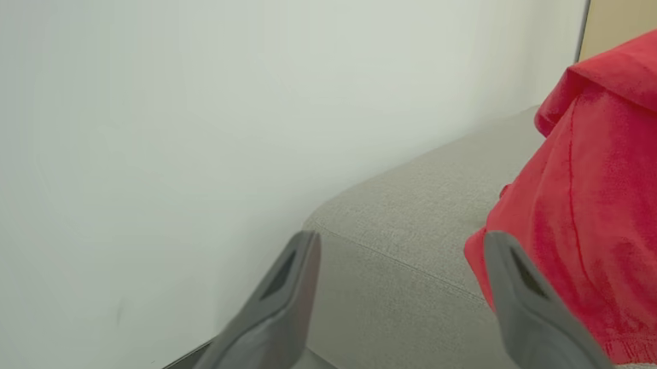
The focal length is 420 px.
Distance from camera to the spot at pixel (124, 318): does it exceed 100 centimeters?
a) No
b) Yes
a
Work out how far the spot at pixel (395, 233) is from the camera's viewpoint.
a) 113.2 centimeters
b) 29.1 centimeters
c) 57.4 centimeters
c
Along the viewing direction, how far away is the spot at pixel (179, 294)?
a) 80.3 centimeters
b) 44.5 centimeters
a
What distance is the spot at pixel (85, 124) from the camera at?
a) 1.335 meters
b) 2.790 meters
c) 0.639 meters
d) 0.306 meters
c
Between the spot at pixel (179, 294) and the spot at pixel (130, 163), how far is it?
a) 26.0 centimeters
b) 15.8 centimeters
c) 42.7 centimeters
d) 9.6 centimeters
a
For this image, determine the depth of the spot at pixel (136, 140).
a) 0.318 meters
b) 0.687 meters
b
